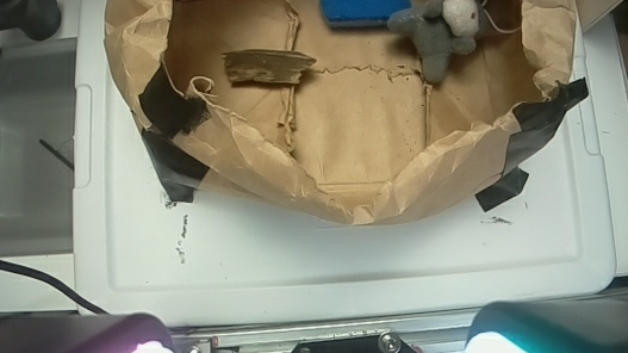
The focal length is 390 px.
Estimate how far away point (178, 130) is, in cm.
18.0
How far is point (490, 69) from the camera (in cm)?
29.0
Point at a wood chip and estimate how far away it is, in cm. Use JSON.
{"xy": [267, 66], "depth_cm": 29.1}
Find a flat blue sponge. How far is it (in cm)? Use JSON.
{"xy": [362, 2], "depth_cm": 29.2}
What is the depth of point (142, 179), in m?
0.306
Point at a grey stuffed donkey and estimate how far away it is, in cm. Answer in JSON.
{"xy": [440, 23], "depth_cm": 26.4}
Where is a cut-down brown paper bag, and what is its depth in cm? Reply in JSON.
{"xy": [349, 190], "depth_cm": 29.4}
